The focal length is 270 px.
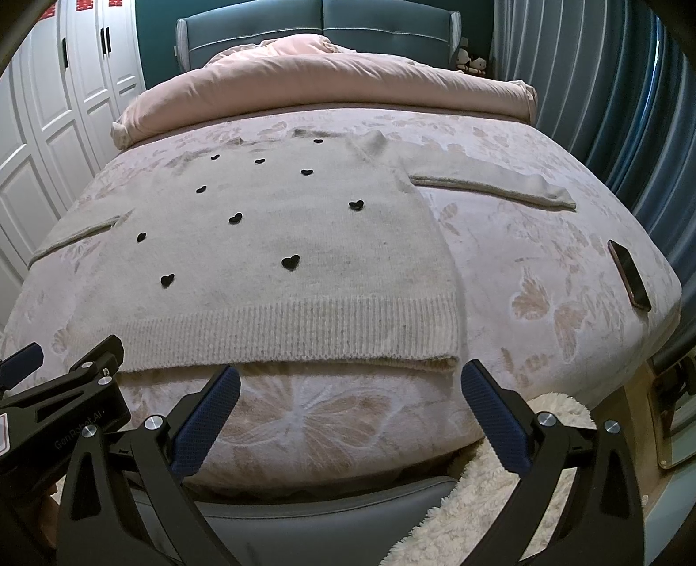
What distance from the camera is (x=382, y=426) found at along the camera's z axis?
232 millimetres

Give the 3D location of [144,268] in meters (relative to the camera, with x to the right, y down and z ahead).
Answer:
(-0.316, -0.024, 0.332)

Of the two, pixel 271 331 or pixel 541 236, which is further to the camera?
pixel 541 236

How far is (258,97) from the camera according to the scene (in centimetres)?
72.9

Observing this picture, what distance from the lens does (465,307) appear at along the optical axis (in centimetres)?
30.0

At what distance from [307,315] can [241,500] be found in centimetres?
24.0

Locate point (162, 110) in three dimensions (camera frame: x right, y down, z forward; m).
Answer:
(-0.676, -0.629, 0.660)

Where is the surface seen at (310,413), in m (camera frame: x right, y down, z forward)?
(-0.036, 0.124, 0.234)

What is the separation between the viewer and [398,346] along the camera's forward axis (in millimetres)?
272

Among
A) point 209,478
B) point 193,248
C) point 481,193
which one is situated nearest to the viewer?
point 209,478

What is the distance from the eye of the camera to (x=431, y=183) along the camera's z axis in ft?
1.59

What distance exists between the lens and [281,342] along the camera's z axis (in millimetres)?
272

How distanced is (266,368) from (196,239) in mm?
245

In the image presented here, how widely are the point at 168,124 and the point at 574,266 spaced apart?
124.1cm

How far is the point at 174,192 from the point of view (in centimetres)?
46.3

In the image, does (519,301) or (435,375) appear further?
(519,301)

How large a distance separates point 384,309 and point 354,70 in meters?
0.87

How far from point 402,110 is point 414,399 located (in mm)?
909

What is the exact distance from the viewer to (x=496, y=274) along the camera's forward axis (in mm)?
335

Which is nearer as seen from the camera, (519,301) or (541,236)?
(519,301)

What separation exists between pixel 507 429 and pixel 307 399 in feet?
0.67

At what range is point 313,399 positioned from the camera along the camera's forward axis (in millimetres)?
240

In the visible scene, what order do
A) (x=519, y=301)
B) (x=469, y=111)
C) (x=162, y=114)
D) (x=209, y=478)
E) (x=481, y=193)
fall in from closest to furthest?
(x=209, y=478), (x=519, y=301), (x=481, y=193), (x=162, y=114), (x=469, y=111)
